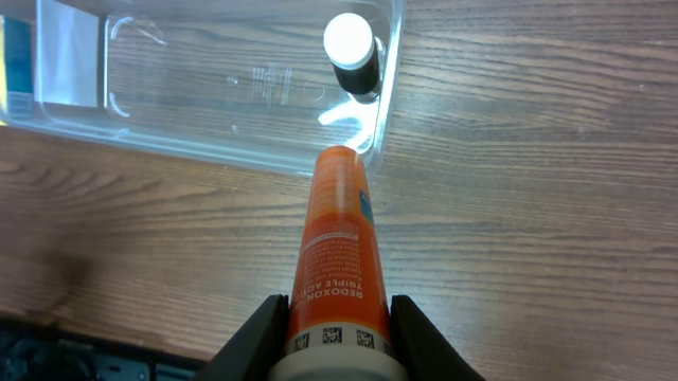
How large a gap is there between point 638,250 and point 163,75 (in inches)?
18.81

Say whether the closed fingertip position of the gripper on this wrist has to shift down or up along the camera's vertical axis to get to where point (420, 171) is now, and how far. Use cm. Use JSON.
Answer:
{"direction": "up", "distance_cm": 5.1}

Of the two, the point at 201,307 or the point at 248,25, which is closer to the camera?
the point at 248,25

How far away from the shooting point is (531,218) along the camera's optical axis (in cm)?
31.0

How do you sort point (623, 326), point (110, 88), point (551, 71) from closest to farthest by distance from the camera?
1. point (551, 71)
2. point (623, 326)
3. point (110, 88)

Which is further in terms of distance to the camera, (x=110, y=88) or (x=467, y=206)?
(x=110, y=88)

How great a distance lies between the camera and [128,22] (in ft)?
1.154

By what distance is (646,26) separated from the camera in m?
0.273

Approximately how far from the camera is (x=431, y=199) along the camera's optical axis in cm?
32.4

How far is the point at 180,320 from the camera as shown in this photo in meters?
0.396

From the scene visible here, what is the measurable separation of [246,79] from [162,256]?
219 mm

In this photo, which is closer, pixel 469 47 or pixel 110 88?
pixel 469 47

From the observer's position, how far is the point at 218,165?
0.358m

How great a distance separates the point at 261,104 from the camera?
339mm

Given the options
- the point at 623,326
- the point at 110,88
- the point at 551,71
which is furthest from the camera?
the point at 110,88

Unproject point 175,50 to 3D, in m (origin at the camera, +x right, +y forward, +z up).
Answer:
(-0.163, 0.347, 0.141)

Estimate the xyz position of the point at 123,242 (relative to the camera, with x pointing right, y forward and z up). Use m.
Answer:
(-0.245, 0.394, -0.062)

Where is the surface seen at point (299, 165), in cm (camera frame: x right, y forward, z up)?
(-3.6, 34.2, 2.3)

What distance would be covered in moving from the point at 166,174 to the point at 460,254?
31.4 centimetres

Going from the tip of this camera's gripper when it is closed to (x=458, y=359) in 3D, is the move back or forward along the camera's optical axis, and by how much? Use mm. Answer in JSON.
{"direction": "back", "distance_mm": 34}

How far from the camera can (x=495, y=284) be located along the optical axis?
325 mm

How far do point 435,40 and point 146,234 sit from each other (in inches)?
14.28

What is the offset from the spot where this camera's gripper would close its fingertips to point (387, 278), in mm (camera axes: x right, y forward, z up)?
(51, 248, -55)

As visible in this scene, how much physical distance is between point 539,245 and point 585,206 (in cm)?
5.0

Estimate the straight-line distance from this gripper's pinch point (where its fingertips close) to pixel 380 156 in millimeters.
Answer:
244

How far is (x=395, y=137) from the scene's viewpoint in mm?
321

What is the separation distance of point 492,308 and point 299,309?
0.996ft
